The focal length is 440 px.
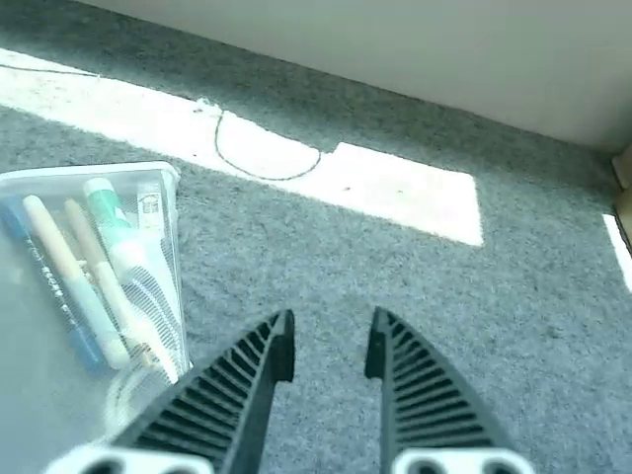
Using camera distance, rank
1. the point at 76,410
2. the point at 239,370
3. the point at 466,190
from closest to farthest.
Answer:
the point at 239,370, the point at 76,410, the point at 466,190

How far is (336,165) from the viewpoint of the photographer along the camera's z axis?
40.4 cm

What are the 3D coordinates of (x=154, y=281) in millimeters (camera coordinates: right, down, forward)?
(-111, 29, 288)

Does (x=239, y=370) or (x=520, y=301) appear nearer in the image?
(x=239, y=370)

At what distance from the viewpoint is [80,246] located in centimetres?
29.6

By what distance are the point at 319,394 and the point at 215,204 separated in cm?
16.4

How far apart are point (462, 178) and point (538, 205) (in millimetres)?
78

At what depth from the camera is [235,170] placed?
0.372 metres

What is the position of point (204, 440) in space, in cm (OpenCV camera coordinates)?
(-2.2, 3.6, 8.0)

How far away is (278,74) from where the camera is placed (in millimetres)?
476

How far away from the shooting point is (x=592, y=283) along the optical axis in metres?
0.379

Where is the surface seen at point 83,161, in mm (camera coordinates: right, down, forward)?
(-187, -58, 344)

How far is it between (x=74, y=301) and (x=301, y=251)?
5.93 inches

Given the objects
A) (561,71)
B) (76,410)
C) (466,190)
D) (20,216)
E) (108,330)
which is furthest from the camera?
(561,71)

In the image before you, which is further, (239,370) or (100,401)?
(100,401)

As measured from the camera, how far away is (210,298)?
29.2 centimetres

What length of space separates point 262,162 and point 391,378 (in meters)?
0.311

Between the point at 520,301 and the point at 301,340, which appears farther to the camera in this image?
the point at 520,301

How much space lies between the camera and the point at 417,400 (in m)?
0.091

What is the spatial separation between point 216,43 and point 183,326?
1.125ft

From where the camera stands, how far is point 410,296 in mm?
329

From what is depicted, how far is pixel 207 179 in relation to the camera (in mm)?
360
